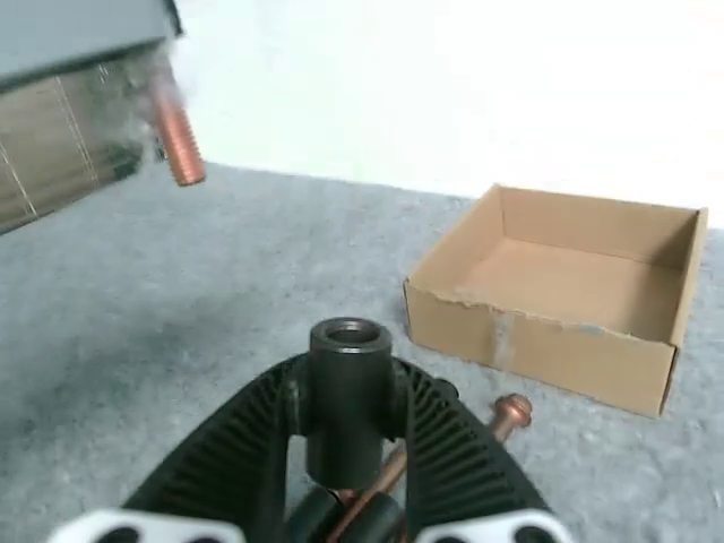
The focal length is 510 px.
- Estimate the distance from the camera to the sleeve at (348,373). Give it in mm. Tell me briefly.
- Approximately 108 millimetres.
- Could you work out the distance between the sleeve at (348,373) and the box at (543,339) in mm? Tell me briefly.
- Roughly 196 millimetres in a straight line.
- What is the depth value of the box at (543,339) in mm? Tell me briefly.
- The camera is 278 millimetres from the box at (543,339).
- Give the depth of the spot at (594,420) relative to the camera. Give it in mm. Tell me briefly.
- The camera is 273 millimetres from the spot at (594,420).
